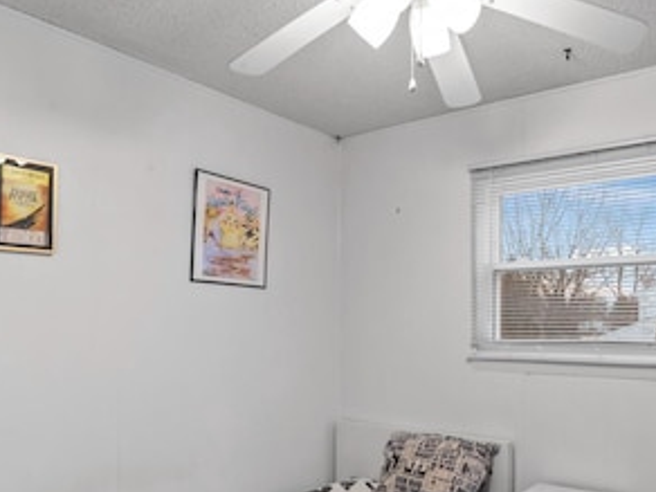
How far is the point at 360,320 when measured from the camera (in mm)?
3365

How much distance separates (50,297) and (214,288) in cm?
69

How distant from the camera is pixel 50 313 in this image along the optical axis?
2454 mm

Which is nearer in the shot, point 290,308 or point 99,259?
point 99,259

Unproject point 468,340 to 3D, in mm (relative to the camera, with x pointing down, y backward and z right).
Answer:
(475, -2817, 710)

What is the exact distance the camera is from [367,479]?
3.05 m

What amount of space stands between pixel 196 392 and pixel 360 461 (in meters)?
0.97

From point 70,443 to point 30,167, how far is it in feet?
3.34

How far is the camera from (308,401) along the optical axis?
3.27 meters

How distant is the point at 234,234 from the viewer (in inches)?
120

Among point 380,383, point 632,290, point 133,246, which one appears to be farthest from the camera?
point 380,383

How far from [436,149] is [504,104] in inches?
17.2

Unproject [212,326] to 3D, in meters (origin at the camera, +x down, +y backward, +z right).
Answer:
(0.39, -2.92, -0.50)

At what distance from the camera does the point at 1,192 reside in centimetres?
238

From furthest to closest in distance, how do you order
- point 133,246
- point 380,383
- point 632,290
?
point 380,383, point 133,246, point 632,290

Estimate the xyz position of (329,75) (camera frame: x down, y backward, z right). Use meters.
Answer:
(-0.73, -2.73, 0.04)

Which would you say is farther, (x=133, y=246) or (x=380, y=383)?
(x=380, y=383)

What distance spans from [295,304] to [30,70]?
1478 millimetres

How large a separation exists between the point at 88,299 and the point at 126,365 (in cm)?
30

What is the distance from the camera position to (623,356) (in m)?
2.27

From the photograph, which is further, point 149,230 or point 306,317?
point 306,317

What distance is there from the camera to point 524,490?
248cm

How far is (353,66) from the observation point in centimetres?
261
